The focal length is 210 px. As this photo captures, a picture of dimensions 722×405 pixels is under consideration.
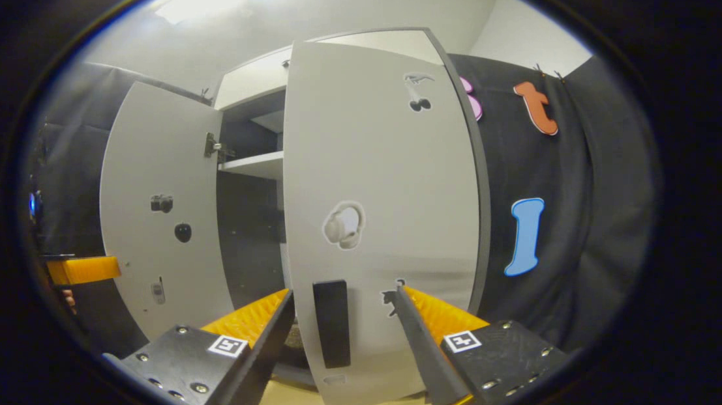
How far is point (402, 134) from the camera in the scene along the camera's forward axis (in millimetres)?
241

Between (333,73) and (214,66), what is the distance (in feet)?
6.263

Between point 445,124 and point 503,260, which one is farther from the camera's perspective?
point 503,260

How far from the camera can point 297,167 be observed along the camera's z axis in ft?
0.679

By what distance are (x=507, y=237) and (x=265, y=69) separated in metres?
0.911

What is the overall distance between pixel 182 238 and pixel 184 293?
0.124 m

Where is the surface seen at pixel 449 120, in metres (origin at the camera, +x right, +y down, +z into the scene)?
(0.128, -0.132, 0.265)

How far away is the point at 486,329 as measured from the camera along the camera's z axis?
0.240ft

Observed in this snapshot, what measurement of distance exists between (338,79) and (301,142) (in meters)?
0.109

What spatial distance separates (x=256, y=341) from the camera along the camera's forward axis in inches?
2.85

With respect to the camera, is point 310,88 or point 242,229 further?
point 242,229

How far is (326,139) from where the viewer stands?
216 millimetres

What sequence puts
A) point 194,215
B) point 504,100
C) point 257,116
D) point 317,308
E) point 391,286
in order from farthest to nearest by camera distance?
1. point 504,100
2. point 257,116
3. point 194,215
4. point 391,286
5. point 317,308

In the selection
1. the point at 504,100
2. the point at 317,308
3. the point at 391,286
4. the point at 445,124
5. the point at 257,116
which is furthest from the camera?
the point at 504,100

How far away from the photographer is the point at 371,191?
0.748ft

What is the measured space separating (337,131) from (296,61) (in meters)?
0.132

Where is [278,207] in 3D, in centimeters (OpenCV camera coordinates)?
(-27.6, 1.8, 66.9)

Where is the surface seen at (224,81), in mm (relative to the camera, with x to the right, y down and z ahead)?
(-362, -381, 398)

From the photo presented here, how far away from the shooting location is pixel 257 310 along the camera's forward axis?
0.106 meters

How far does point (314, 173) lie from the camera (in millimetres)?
212

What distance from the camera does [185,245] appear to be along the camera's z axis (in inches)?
11.62

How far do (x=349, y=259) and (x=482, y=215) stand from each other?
0.197 meters

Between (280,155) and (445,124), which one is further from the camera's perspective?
(280,155)
